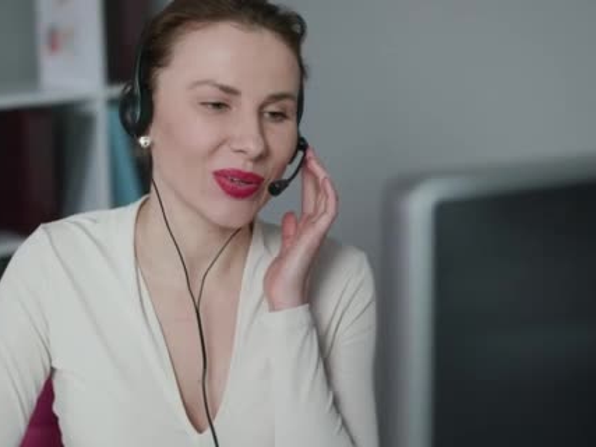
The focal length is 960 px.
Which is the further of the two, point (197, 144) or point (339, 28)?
point (339, 28)

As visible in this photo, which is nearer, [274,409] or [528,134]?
[274,409]

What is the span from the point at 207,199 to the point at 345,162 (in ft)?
3.53

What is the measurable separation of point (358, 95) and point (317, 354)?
1095mm

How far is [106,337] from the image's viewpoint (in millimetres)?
1284

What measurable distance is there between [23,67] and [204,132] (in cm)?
211

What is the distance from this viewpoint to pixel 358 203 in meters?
2.29

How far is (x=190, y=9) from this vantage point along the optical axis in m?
1.26

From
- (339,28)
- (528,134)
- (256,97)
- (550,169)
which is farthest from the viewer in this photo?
(339,28)

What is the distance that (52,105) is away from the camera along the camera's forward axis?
2.64 metres

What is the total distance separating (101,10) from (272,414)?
60.6 inches

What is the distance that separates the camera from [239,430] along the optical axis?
1.27m

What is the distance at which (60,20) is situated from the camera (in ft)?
8.71

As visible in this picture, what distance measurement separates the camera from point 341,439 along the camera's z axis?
1.25 metres

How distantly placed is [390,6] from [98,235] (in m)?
1.05

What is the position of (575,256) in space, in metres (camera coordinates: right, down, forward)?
(0.17, 0.02, 0.59)

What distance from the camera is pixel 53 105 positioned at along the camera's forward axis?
2.65 m

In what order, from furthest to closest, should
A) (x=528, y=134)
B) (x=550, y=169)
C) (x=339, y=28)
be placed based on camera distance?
(x=339, y=28), (x=528, y=134), (x=550, y=169)

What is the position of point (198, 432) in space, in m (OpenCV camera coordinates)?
(-0.13, 0.27, 1.26)

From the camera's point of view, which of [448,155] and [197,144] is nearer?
[197,144]

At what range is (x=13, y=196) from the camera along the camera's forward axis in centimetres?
257

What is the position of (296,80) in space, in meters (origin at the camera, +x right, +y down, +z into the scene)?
(0.00, -0.19, 1.28)

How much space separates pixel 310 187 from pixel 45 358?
0.43 m
